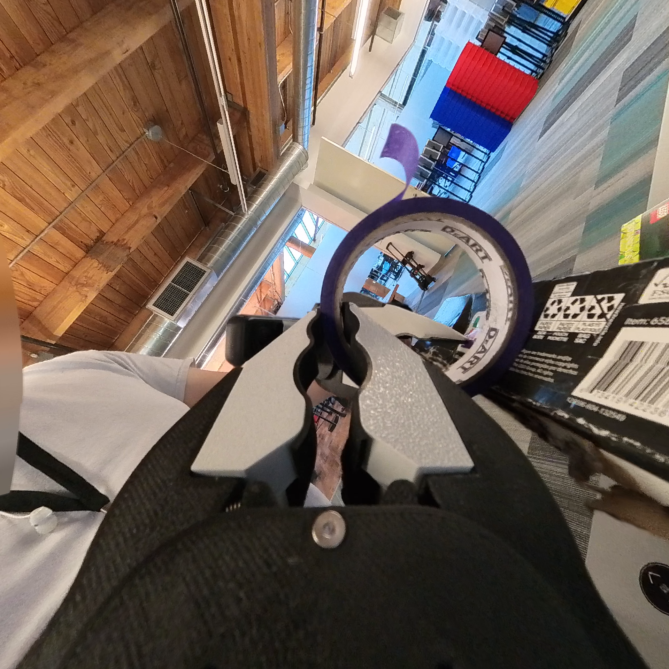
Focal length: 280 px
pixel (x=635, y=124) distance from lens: 170 cm
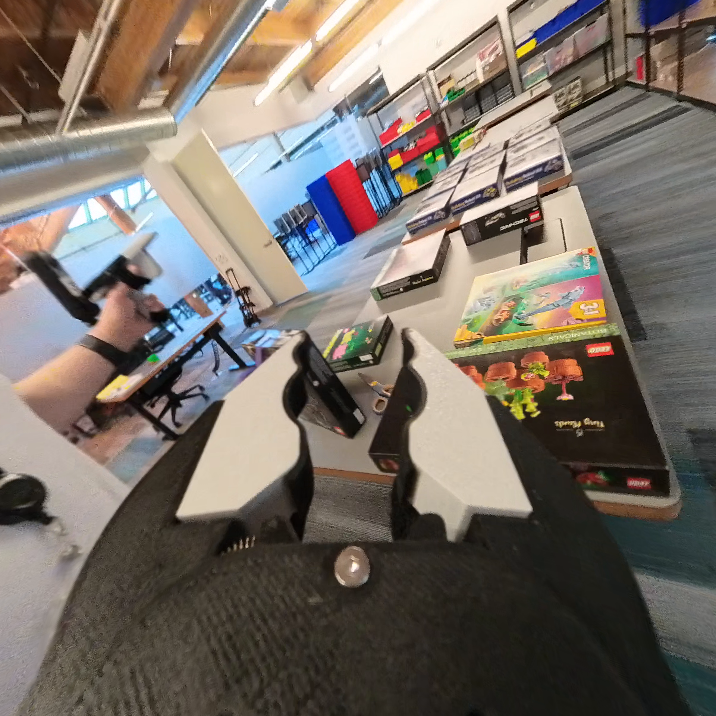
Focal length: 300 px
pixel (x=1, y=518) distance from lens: 32 cm
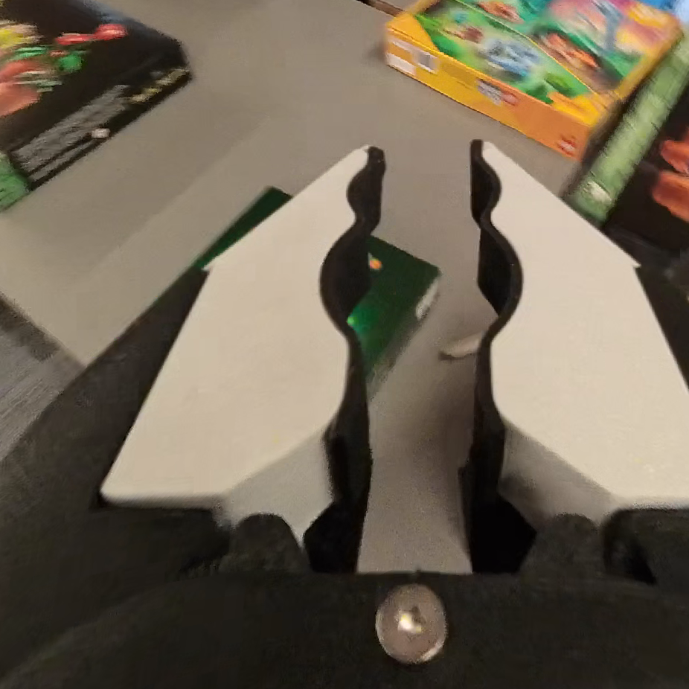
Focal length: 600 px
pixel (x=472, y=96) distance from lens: 65 cm
